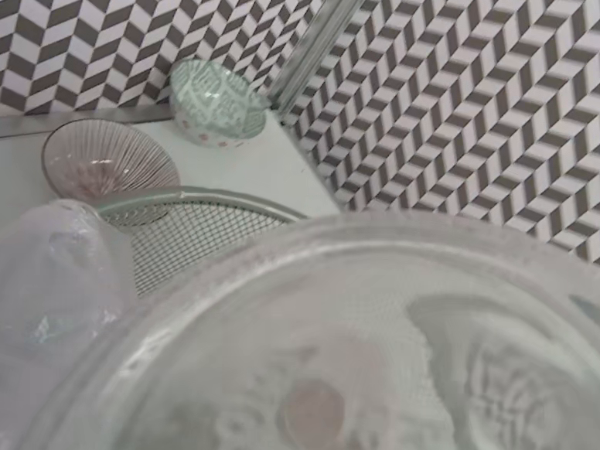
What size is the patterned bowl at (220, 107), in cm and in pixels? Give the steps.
True size ≈ 9.8 cm
Opposite edges: (213, 146), (222, 66)
Apparent size = √((222 - 213)² + (146 - 66)²) = 81 px
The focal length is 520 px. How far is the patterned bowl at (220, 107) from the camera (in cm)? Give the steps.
Depth = focal length · true size / apparent size = 520 · 9.8 / 81 = 62.9 cm
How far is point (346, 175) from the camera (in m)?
0.77
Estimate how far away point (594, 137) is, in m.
0.58
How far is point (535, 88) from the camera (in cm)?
59.9
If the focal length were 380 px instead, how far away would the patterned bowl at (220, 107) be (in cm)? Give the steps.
Depth = focal length · true size / apparent size = 380 · 9.8 / 81 = 46.0 cm
